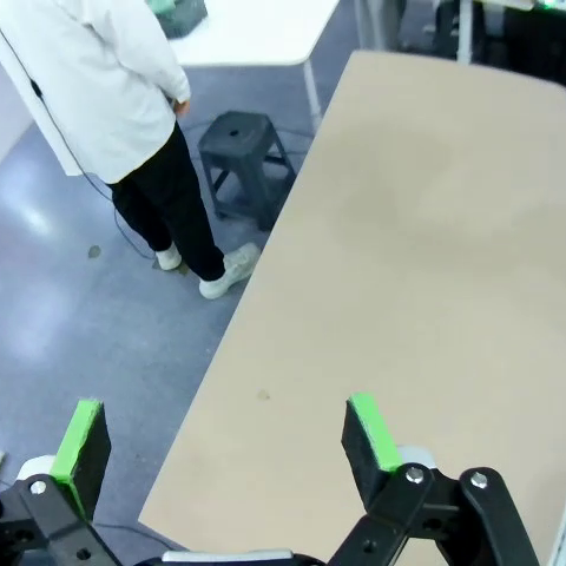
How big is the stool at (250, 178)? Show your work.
Actual size ≈ 54.8 cm
Edge pixels: (233, 110), (264, 229)
Apparent size = √((264 − 233)² + (229 − 110)²) = 123 px
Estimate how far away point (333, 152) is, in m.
0.837
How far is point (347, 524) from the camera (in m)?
0.504
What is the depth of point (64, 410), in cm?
176.1
